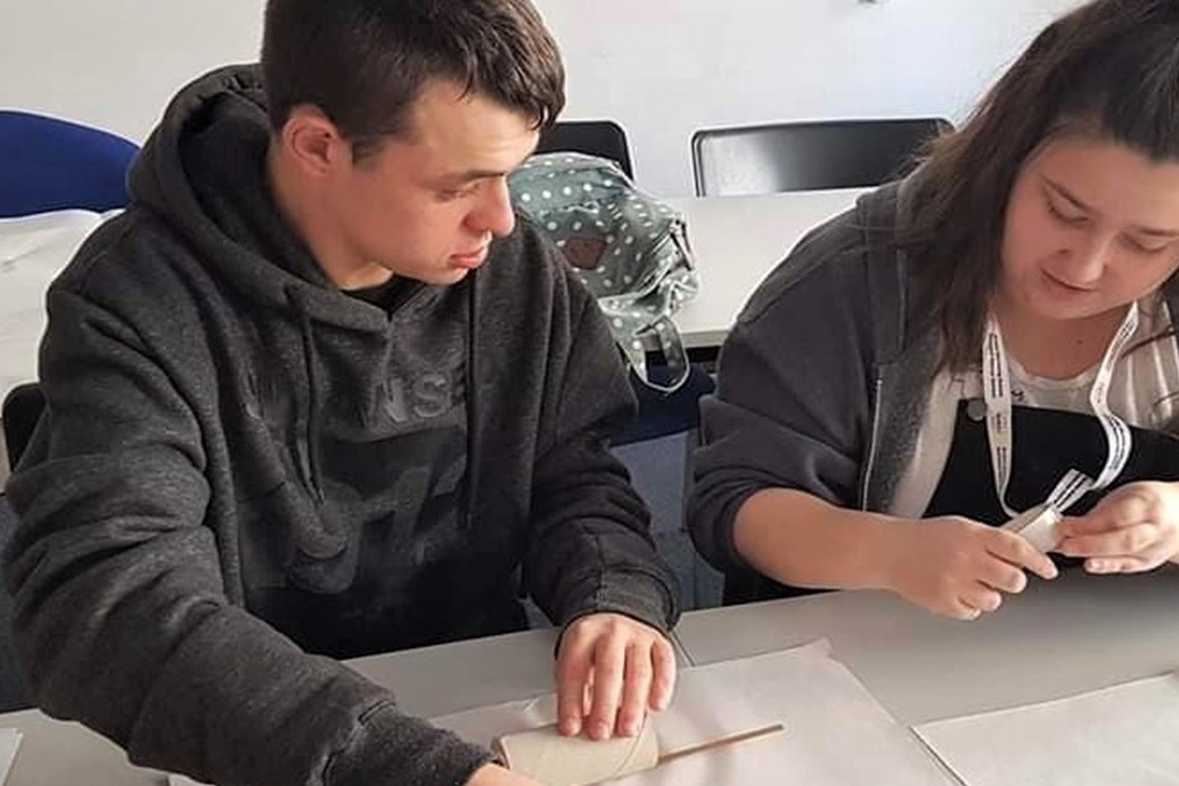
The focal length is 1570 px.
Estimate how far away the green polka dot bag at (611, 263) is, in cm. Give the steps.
Edges: (534, 155), (689, 377)
Real size ≈ 30.7 cm
Apparent size = sqrt((689 - 534)^2 + (377 - 155)^2) = 271 px
Depth = focal length * real size / apparent size = 1570 * 30.7 / 271 = 177.9 cm
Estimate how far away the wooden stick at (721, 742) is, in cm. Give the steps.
Edges: (657, 760), (785, 725)
Real size ≈ 7.3 cm
Apparent size = sqrt((785 - 657)^2 + (760 - 725)^2) = 133 px
Depth = focal length * real size / apparent size = 1570 * 7.3 / 133 = 86.2 cm
